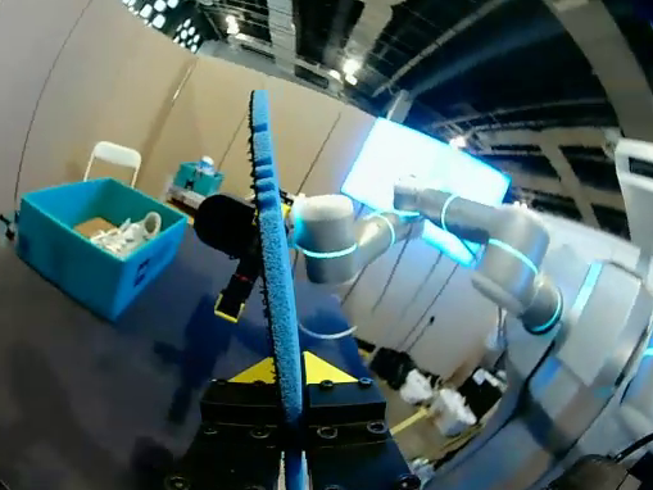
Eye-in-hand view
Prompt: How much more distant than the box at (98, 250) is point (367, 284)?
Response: 7 ft

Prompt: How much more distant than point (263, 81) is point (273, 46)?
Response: 10 ft

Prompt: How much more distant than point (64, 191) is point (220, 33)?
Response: 15 ft

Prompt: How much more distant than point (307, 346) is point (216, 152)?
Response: 5 ft

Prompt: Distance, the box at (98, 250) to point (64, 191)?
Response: 1 ft

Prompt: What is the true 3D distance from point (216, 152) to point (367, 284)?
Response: 6 ft

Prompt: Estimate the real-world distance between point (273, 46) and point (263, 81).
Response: 15 ft

